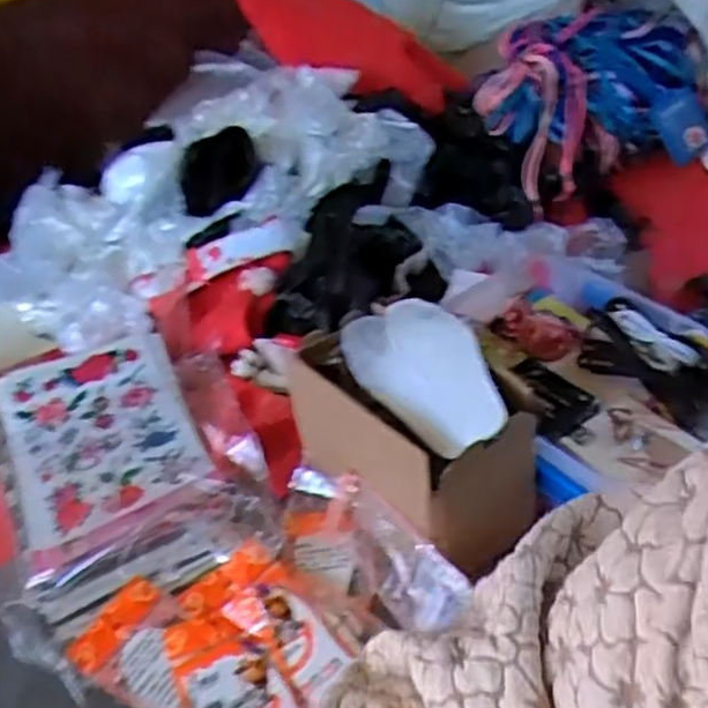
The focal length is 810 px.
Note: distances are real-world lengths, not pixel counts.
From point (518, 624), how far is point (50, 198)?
1140mm

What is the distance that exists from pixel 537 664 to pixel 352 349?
1.630 ft

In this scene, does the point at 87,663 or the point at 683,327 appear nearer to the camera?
the point at 87,663

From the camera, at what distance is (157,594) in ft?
2.42

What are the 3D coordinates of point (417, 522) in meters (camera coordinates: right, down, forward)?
(0.052, 0.138, 0.665)

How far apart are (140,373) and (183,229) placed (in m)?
0.26

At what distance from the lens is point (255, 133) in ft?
4.02

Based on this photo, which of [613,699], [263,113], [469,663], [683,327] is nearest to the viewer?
[613,699]

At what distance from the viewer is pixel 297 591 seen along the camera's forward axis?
2.365ft

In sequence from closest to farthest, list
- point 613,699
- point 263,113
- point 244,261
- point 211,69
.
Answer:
point 613,699
point 244,261
point 263,113
point 211,69

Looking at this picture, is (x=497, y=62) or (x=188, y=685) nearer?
(x=188, y=685)

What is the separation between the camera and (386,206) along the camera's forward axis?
1070 millimetres

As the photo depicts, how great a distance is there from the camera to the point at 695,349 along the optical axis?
2.563ft

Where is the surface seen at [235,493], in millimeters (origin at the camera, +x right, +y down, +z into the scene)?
(-109, 128, 746)

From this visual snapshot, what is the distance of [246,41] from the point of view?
134.1 cm

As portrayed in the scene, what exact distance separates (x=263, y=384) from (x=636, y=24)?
835 millimetres

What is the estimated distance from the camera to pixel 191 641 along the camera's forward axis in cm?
69.0

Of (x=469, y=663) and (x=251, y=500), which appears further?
(x=251, y=500)

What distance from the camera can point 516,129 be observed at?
1205mm

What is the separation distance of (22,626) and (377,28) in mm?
1001

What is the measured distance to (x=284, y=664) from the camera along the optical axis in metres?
0.67

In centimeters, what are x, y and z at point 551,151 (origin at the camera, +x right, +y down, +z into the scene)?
(28.8, -29.5, 117.9)

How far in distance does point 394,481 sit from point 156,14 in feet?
3.26
